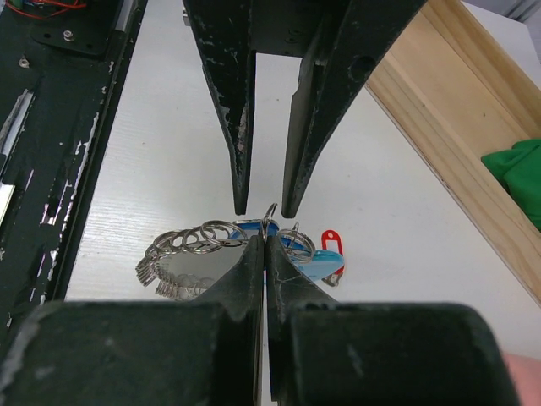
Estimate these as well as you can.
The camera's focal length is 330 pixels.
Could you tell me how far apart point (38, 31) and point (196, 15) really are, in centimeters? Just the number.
35.4

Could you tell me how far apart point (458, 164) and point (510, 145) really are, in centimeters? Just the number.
17.0

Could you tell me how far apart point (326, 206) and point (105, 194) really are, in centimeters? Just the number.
22.7

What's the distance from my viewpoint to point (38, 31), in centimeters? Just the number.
33.9

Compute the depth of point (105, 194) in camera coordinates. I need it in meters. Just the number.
0.307

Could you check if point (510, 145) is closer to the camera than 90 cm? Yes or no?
yes

